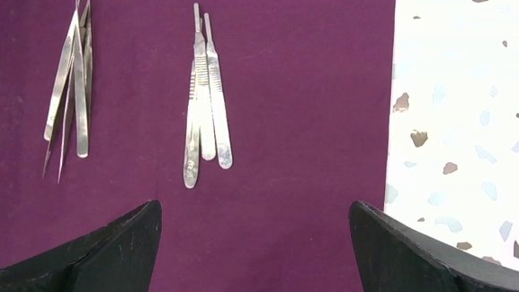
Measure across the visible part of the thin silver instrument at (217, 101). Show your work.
Physical size ≈ 12.4 cm
Edges: (207, 13), (226, 169)
Apparent size = √((226 − 207)² + (169 − 13)²) = 157 px
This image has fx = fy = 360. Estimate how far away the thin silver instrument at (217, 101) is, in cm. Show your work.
Distance = focal length × physical size / apparent size = 360 × 12.4 / 157 = 28.4 cm
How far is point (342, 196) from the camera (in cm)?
26.7
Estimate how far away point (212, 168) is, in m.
0.28
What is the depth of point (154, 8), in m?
0.29
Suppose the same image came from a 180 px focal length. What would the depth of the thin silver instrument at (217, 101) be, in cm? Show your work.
Distance = focal length × physical size / apparent size = 180 × 12.4 / 157 = 14.2 cm
